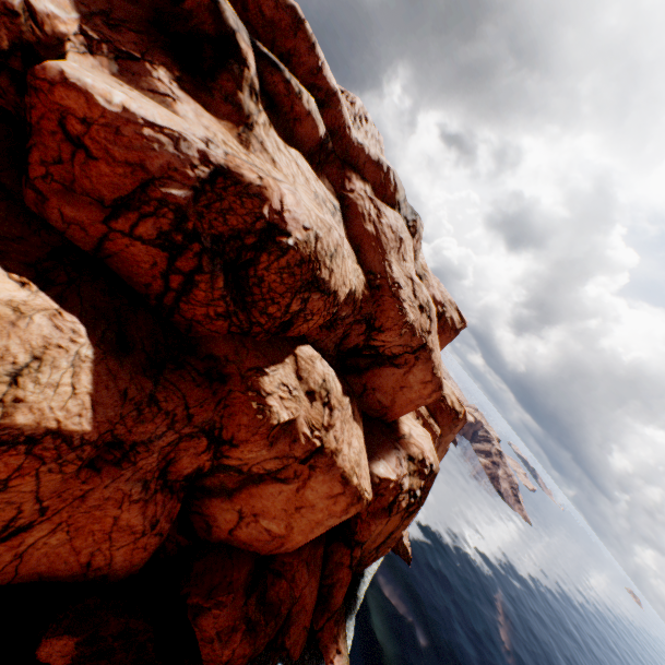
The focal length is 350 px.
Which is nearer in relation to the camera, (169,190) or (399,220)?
(169,190)

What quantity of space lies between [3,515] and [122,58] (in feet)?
70.5

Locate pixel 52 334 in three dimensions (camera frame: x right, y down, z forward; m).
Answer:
(-9.72, 0.09, 12.34)

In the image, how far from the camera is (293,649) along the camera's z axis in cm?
2628

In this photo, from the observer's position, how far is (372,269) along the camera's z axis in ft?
99.1

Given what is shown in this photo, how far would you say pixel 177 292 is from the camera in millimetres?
18022

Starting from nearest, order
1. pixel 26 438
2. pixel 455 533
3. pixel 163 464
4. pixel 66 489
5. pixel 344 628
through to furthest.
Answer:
1. pixel 26 438
2. pixel 66 489
3. pixel 163 464
4. pixel 344 628
5. pixel 455 533

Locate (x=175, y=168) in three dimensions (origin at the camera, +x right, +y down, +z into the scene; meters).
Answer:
(-7.18, -7.48, 16.24)

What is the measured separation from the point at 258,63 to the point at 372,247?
1505cm

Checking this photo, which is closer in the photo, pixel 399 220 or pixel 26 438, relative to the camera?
pixel 26 438

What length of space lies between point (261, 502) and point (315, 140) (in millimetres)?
26976

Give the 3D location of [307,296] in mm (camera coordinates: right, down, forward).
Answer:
(-1480, -2137, 20939)

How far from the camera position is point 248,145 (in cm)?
2128

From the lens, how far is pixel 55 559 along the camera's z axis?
17.1 meters

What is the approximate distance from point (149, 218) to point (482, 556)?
90.3m

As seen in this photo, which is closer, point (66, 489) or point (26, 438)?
point (26, 438)

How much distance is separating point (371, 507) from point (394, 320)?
17239mm

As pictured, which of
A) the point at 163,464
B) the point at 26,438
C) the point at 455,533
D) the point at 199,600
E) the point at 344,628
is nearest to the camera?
the point at 26,438

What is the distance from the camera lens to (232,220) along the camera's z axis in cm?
1739

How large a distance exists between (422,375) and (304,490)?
17364 mm

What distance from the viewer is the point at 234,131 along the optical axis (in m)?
21.0

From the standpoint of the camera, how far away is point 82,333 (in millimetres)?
13250

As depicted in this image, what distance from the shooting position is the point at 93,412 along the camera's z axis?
13.6 metres
